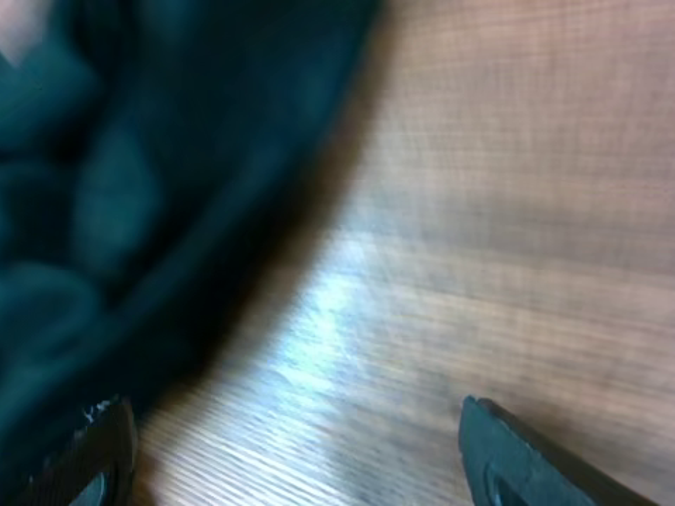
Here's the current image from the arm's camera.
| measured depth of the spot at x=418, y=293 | 12.6 cm |
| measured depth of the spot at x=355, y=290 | 13.5 cm |
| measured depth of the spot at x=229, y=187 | 15.1 cm |
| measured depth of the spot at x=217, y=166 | 15.0 cm |
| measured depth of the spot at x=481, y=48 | 13.3 cm |
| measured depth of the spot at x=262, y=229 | 15.4 cm |
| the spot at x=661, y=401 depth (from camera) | 10.0 cm |
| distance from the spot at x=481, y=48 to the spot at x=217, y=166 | 8.8 cm |
